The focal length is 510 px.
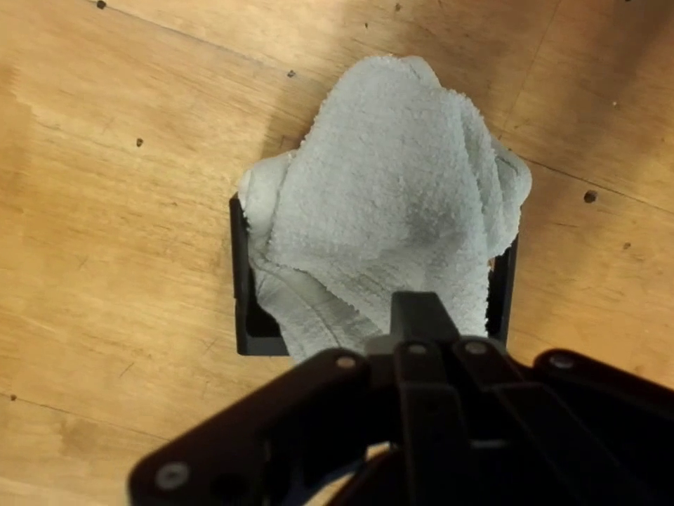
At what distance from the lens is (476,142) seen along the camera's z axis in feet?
0.71

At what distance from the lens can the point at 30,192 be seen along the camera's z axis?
1.177 ft

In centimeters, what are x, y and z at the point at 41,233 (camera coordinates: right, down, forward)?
(-21.3, -1.4, 36.7)

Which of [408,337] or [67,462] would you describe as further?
[67,462]

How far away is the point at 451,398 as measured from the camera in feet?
0.33

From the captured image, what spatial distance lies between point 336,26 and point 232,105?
8.6 cm

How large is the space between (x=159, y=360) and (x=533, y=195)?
1.007 feet

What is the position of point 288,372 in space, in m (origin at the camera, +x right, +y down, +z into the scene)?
(-0.011, 0.027, 0.117)

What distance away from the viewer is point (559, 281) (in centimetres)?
39.2

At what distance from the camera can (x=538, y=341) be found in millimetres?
406

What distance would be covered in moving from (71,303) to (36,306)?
0.088ft

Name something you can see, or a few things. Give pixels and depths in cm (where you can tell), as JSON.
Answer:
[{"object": "basket", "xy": [241, 274]}, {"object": "towel", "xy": [392, 161], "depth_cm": 21.1}]

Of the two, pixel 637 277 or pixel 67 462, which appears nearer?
pixel 637 277

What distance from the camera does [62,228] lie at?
367 mm

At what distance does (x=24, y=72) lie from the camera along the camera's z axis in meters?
0.34

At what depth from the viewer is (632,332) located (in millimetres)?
406

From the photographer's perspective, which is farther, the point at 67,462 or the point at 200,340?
the point at 67,462

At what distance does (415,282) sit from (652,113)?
0.25m
